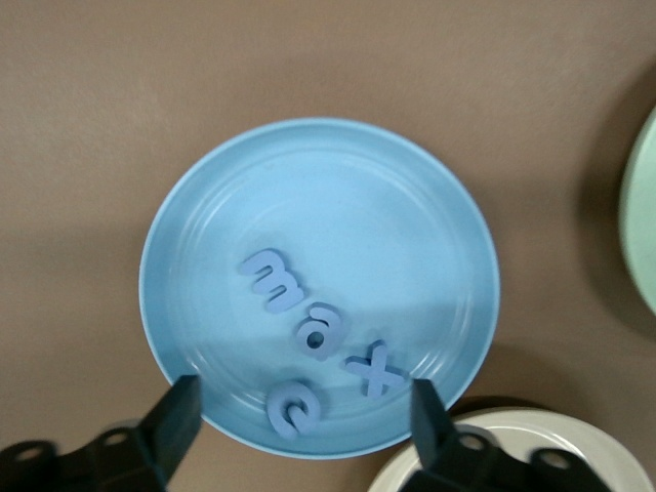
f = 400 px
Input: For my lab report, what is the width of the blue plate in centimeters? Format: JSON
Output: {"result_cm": 19.4}
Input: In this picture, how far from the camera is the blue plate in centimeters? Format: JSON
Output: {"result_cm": 21.8}
